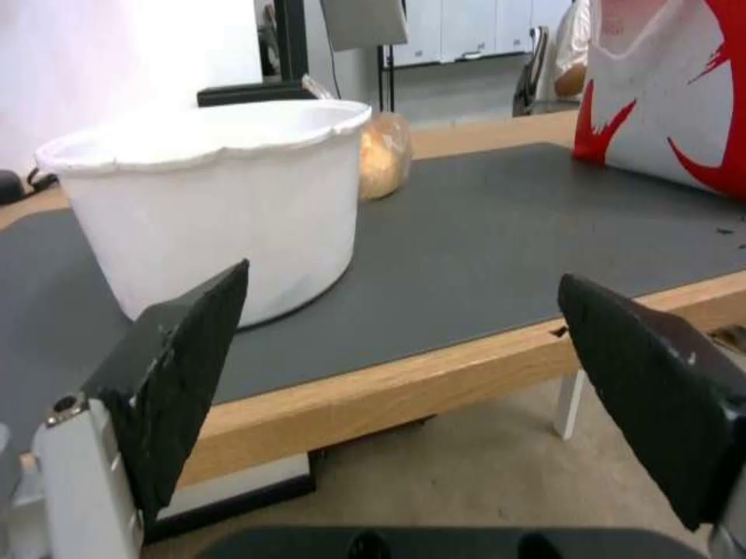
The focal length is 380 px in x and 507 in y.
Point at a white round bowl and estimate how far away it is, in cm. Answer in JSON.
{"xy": [210, 201], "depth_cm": 21.4}
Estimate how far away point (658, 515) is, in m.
0.961
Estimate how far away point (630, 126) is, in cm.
43.0
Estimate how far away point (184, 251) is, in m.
0.224
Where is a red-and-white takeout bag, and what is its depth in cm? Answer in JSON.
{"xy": [668, 94], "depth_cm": 37.3}
